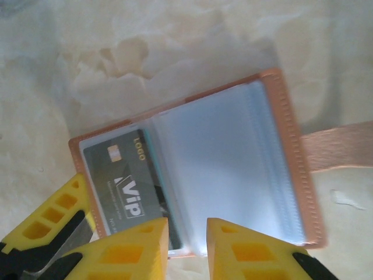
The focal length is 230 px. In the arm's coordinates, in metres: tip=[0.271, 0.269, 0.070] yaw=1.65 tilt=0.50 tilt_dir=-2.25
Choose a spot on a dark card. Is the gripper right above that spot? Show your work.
Dark card: pixel (125, 186)
Going straight down, the gripper lands at: (217, 191)
Offset right in the picture ≈ -0.067 m
Offset up in the picture ≈ -0.004 m
Picture right, in the arm's axes = (cos(yaw), sin(yaw)) = (cos(1.65), sin(1.65)) = (-0.079, 0.997)
Picture up, in the arm's axes = (-sin(yaw), cos(yaw)) = (-0.997, -0.079)
Move = offset right × picture right + offset up × picture up = -0.067 × (-0.079, 0.997) + (-0.004) × (-0.997, -0.079) = (0.009, -0.066) m
Goal = tip + move = (0.271, 0.269) + (0.009, -0.066) = (0.280, 0.203) m
Distance to move = √(0.009² + (-0.066)²) = 0.067 m
Lined up (within 0.02 m)? 0.067 ≥ 0.02, so no
